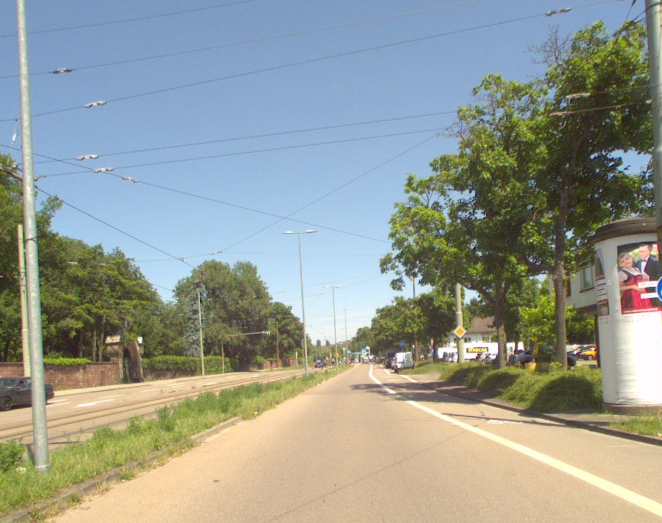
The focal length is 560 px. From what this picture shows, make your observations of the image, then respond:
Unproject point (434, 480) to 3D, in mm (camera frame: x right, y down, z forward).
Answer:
(1251, 2646, 6545)

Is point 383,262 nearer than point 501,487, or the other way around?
point 501,487

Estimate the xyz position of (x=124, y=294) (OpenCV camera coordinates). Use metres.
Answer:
(-18.40, 2.96, 49.11)

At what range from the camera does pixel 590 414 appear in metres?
11.8

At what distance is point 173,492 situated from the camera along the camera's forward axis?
619cm

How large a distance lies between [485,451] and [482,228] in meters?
9.86

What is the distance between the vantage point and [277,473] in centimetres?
714

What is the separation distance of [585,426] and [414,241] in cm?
1433

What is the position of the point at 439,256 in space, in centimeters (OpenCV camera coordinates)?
(499, -11, 2671)

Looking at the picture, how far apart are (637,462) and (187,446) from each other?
7.02 m

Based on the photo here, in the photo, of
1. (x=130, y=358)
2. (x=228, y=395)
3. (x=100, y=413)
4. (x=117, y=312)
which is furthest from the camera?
(x=130, y=358)

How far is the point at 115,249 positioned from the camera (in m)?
56.9

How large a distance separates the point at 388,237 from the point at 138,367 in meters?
34.1

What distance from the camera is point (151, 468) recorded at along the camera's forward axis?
763cm

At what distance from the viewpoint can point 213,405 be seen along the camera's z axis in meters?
14.8

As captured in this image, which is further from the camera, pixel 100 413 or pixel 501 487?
pixel 100 413

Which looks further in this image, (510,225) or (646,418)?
(510,225)

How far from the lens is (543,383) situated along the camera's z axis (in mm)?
14523

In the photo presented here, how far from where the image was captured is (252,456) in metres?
8.49

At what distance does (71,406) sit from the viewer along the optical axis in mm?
24400

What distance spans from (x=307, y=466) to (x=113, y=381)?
42355 mm

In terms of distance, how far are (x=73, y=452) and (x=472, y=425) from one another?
7.86m

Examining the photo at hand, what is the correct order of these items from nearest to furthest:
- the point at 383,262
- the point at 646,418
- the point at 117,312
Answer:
the point at 646,418, the point at 383,262, the point at 117,312
